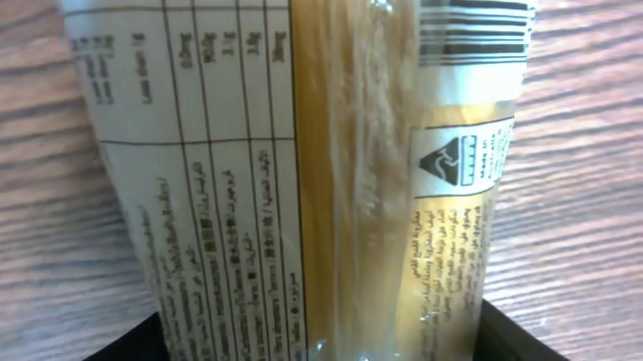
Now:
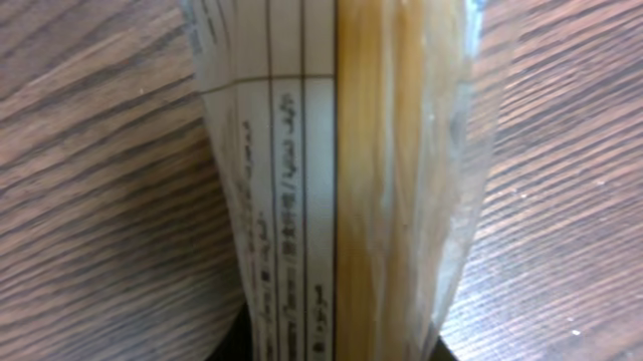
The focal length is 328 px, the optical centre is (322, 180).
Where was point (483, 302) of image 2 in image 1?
[580, 338]
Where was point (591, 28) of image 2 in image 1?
out of view
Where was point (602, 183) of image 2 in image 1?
out of view
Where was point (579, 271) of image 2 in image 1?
out of view
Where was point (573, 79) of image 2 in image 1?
out of view
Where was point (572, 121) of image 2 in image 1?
out of view
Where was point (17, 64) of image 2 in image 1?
out of view
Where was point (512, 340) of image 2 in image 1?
out of view
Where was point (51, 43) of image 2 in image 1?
out of view
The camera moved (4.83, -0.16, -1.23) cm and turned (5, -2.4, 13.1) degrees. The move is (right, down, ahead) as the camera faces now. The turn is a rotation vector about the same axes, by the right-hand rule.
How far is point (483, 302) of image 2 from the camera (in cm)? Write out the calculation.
Same point in image 1: (580, 338)
Lens distortion: small
Corrected for the turn = (580, 338) rotated by (-5, 2.4, -13.1) degrees = (649, 311)
Shift in x = 649 - 483 = 166 px
Pixels from centre = 649 - 322 = 327 px
Depth = (focal length * move right - pixels from centre * move ahead) / shift = (328 * 4.83 - 327 * (-1.23)) / 166 = (1584.24 - (-402.21)) / 166 = 1986.45 / 166 = 12.0 cm
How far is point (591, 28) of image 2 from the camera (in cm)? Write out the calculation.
Same point in image 1: out of view, so can't triangulate
Estimated depth ~ 9.5 cm
